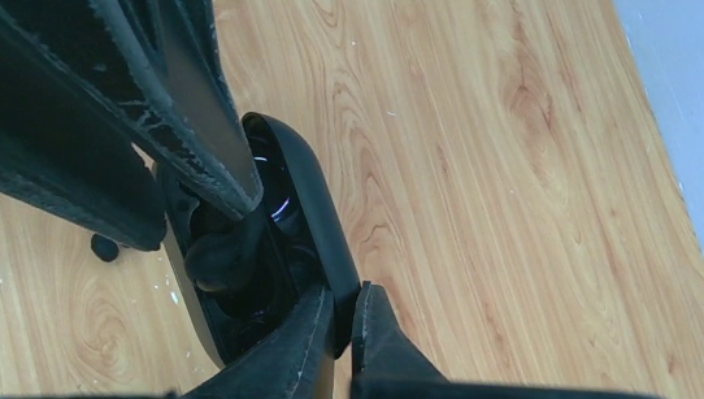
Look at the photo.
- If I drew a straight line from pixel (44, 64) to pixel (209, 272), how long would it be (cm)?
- 6.8 cm.
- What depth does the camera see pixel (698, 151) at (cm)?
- 53.7 cm.
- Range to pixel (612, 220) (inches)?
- 20.3 in.
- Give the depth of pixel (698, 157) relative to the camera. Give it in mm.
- 538 mm.
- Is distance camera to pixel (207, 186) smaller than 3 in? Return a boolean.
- False
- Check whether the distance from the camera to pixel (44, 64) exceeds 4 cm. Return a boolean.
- True
